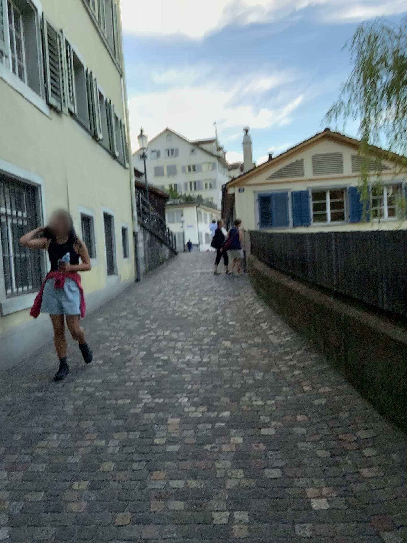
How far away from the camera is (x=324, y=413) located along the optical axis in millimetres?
3469

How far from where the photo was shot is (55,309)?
14.5 feet

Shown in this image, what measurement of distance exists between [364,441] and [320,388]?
0.97 m

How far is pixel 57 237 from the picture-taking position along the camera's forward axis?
4.55 metres

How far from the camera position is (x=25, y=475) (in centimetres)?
272

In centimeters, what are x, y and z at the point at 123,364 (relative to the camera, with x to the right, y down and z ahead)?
(-85, 107, 489)

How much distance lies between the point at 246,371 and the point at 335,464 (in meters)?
1.85

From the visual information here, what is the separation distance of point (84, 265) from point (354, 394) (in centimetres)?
280

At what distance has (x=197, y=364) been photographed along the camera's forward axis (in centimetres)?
485

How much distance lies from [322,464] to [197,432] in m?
0.90

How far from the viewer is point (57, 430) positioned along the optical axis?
130 inches

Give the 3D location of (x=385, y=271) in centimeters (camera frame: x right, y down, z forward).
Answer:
(133, 4, 330)

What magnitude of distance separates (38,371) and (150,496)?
256cm

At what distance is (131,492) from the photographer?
2521 mm

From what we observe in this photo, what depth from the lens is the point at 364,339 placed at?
137 inches

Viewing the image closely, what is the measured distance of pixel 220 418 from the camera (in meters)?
3.48

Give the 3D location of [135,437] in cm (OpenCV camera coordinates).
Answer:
(-47, 120, 318)
